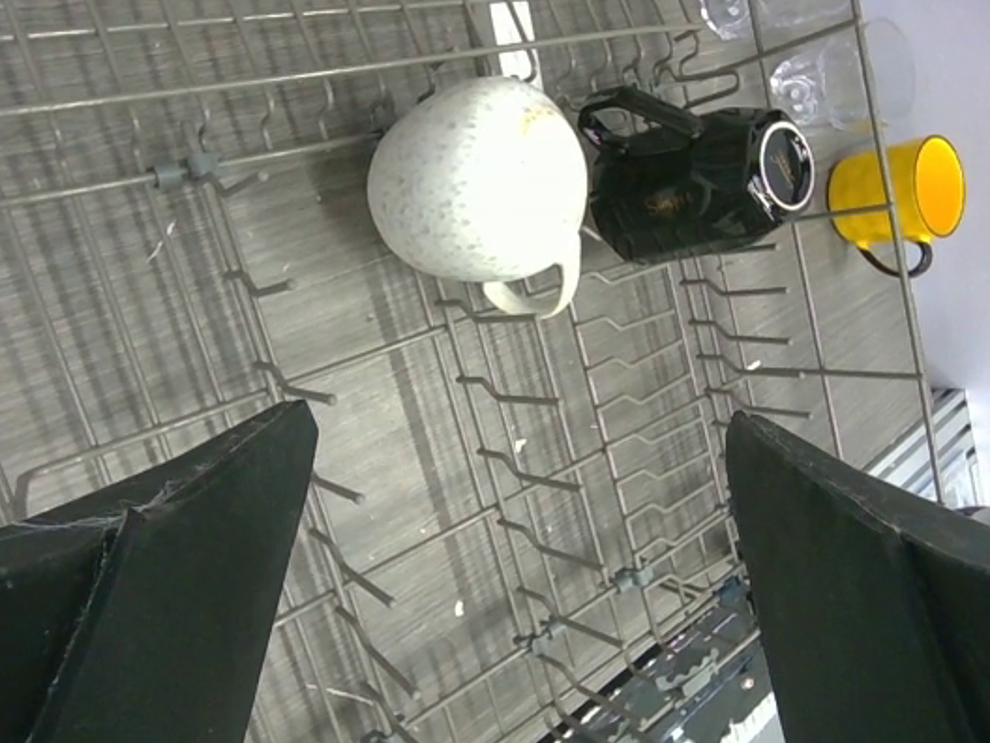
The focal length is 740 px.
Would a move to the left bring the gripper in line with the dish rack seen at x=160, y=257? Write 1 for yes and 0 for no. 1
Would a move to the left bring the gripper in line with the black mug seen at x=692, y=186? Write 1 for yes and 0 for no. 0
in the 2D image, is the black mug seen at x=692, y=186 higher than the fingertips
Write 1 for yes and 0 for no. 1
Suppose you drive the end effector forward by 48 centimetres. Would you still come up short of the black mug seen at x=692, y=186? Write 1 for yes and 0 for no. 0
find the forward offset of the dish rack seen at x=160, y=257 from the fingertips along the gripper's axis roughly 6.7 inches
